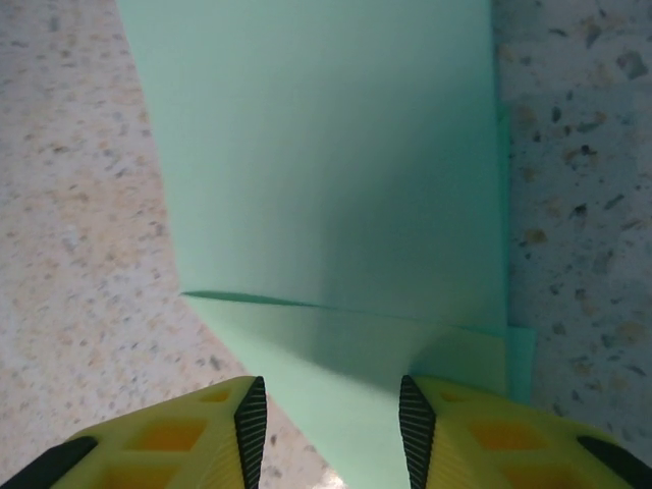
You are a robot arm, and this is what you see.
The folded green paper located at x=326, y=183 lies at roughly 96mm from the camera.
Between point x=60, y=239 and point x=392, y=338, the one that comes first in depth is point x=392, y=338.
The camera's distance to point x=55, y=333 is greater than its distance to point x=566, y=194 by 88mm.
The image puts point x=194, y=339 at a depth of 127mm.
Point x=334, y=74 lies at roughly 89mm from the camera.
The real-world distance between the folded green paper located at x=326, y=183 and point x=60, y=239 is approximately 113mm.
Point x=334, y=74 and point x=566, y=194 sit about 54mm from each other.
